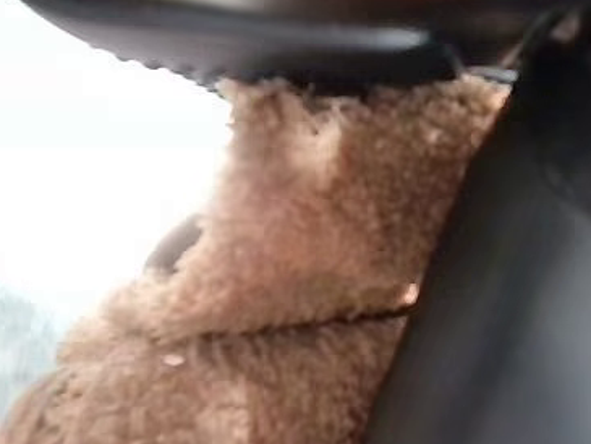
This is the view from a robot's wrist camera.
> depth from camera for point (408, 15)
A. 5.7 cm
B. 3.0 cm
A
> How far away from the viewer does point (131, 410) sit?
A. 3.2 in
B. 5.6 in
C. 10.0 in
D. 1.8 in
A
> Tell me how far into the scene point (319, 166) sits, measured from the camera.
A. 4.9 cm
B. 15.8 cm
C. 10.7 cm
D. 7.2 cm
D
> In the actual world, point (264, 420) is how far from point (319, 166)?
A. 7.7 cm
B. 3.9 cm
B
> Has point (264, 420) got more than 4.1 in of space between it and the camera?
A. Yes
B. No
B
